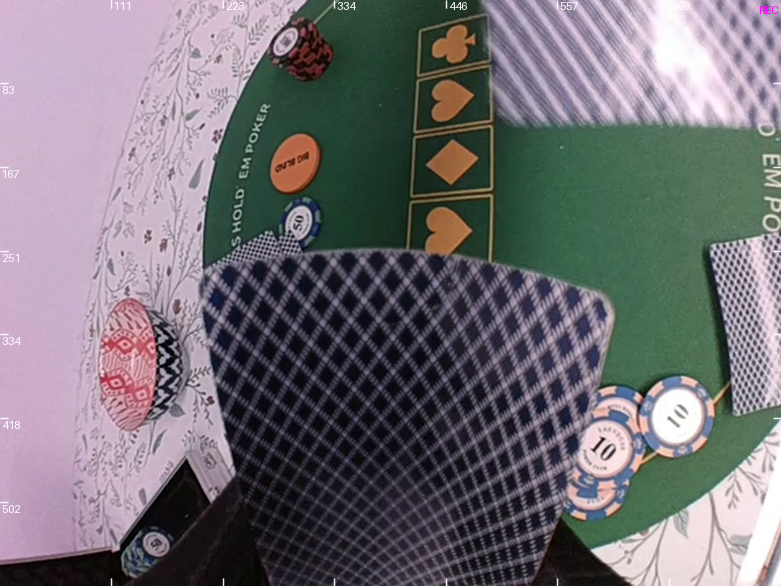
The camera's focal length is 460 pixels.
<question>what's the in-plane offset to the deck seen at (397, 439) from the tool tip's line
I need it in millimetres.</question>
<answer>Right: 2 millimeters, up: 34 millimeters</answer>
